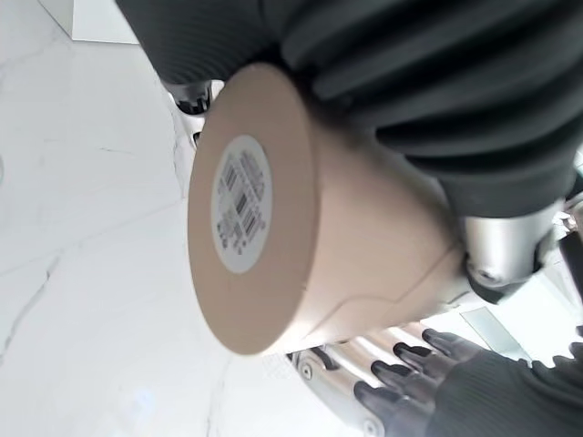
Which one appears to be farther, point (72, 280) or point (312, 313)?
point (72, 280)

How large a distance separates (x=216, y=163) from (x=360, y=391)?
10.4cm

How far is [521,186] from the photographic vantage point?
0.205 ft

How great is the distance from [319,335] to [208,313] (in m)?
0.042

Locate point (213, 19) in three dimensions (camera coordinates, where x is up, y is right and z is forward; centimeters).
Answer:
(4.8, -1.9, 6.5)

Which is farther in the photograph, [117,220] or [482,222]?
[117,220]

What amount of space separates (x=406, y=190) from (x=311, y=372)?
3.70 inches

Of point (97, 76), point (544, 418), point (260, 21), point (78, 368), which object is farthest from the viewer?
point (97, 76)

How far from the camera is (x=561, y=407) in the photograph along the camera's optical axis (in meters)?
0.086

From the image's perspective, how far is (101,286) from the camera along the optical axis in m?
0.486

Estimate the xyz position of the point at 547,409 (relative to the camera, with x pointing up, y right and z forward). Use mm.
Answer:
(-55, 77, 87)

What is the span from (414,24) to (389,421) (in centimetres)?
11.9

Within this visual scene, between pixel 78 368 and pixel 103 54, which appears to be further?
pixel 103 54

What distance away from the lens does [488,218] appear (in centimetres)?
7.3

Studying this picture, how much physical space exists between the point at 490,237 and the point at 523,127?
0.114 feet

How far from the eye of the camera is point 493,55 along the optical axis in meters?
0.046

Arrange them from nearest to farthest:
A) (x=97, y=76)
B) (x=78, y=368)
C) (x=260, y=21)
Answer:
1. (x=260, y=21)
2. (x=78, y=368)
3. (x=97, y=76)

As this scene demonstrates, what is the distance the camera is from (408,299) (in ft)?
0.302

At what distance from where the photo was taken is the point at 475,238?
0.081 m

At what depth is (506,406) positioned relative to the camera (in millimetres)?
92

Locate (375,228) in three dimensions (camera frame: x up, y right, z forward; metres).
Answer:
(0.001, 0.020, 0.073)

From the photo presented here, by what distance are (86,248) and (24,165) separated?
0.593 ft

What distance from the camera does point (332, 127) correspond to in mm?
66
